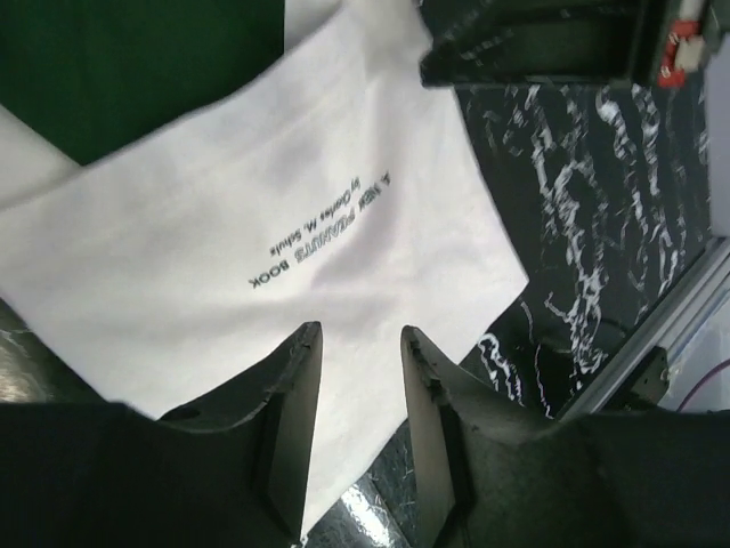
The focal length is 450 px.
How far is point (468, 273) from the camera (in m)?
0.32
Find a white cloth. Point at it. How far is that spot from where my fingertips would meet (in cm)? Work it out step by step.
Where the fingertips would meet: at (360, 336), depth ≈ 14.9 cm
White cloth: at (165, 267), depth ≈ 20.3 cm
Ahead = object depth − fingertip depth = 20.3 − 14.9 = 5.4 cm
Right of the fingertips ≈ -9.0 cm
Down from the fingertips ≈ -2.4 cm
Straight-line distance = √(ahead² + right² + down²) = √(5.4² + (-9.0)² + (-2.4)²) = 10.8 cm
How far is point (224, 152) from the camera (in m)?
0.20
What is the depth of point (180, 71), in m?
0.19
